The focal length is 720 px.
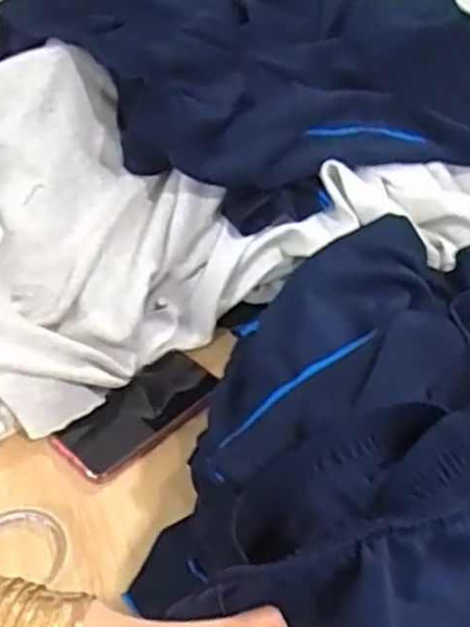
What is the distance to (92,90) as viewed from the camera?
75.2cm

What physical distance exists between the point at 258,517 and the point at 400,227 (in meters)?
0.334

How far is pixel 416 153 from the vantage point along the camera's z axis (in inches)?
31.25

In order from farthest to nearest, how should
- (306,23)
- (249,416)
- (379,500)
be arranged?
(306,23), (249,416), (379,500)

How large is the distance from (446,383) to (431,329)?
42 millimetres

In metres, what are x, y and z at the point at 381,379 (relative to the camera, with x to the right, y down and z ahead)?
(0.106, 0.048, 0.513)

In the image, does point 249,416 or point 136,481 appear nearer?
point 249,416

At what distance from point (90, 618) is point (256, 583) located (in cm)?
9.2

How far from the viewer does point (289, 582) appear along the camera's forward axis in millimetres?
382

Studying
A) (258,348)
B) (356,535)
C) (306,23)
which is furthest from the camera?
(306,23)

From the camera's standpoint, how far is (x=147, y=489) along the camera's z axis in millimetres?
655

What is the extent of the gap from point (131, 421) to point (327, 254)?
292mm

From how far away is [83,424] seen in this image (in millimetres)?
701

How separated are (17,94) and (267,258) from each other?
29.9 cm

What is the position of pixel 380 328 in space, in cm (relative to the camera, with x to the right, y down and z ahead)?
(11.5, 1.2, 56.0)

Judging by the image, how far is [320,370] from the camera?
528 mm

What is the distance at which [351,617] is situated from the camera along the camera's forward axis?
376 millimetres

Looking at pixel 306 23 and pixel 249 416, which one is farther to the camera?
pixel 306 23

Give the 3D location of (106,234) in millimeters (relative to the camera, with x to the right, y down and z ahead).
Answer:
(-127, -79, 717)

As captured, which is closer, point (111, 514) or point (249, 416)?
point (249, 416)

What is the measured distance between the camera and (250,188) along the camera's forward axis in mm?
731

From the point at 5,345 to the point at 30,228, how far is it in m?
0.144

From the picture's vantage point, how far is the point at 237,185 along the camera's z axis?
727 millimetres
